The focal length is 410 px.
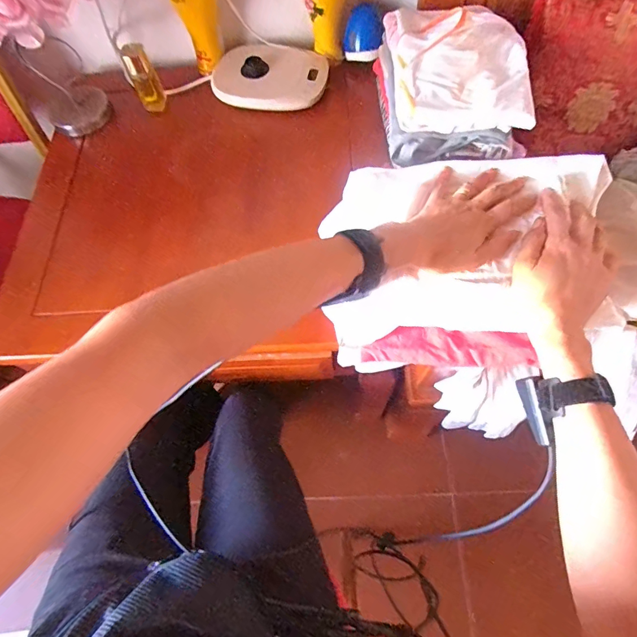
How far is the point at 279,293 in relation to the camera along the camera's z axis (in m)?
0.332

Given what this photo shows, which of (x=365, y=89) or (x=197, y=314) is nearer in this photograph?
(x=197, y=314)

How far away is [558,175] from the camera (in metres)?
0.468

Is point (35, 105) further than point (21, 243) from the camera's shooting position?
Yes

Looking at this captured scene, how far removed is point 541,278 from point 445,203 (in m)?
0.123

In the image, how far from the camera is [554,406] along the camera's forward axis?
364mm

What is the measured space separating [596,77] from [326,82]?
0.472 m

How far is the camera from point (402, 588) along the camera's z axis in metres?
0.701

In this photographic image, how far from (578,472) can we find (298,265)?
0.944ft

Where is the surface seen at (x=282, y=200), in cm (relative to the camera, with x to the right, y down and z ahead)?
(-6.3, -20.8, 72.3)

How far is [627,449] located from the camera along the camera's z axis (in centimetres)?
32.8

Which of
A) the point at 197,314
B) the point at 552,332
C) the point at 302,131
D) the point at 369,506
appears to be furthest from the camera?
the point at 369,506

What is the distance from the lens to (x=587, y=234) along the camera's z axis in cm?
42.4

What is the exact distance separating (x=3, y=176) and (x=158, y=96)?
606 millimetres

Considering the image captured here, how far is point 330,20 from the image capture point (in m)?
0.773

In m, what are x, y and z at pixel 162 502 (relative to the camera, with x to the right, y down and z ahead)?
(-0.224, 0.266, 0.591)

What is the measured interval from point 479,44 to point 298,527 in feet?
2.294

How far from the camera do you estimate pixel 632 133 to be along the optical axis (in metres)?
0.752

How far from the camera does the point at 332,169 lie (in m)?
0.752

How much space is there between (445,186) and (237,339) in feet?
1.021

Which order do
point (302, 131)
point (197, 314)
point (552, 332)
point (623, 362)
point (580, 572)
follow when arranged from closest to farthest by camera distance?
point (197, 314), point (580, 572), point (552, 332), point (623, 362), point (302, 131)

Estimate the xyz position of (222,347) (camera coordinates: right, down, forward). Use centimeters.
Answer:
(-7.2, 2.2, 30.6)
